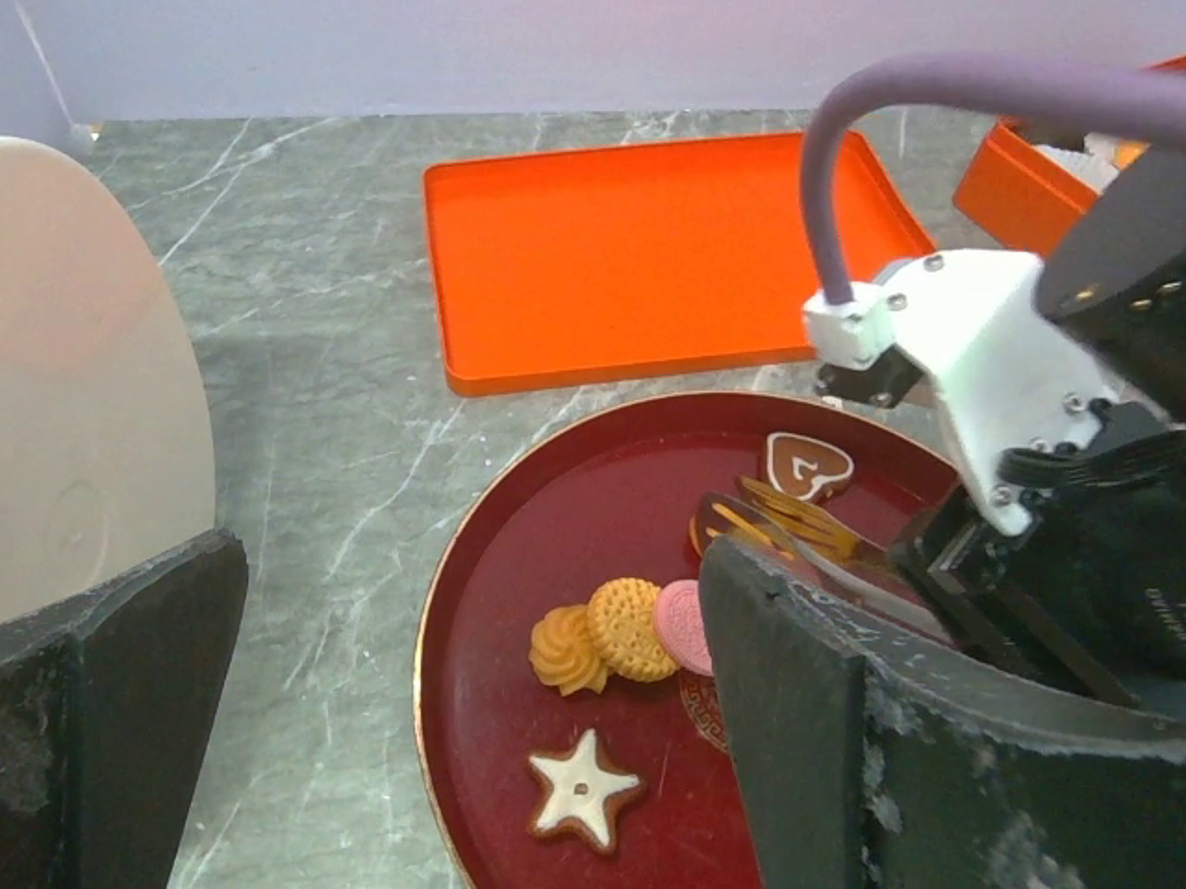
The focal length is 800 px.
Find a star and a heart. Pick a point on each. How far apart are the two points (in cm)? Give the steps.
Star: at (588, 788), depth ≈ 32.1 cm
Heart: at (807, 463), depth ≈ 41.2 cm
Offset in the image plane ≈ 17.8 cm
Depth offset = 41.2 - 32.1 = 9.1 cm
Total distance = √(offset in the image plane² + depth offset²) = √(17.8² + 9.1²) = 20.0 cm
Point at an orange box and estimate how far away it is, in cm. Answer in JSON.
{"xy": [1025, 199], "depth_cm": 49.8}
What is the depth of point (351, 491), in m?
0.42
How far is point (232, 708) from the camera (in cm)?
35.7
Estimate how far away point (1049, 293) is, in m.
0.15
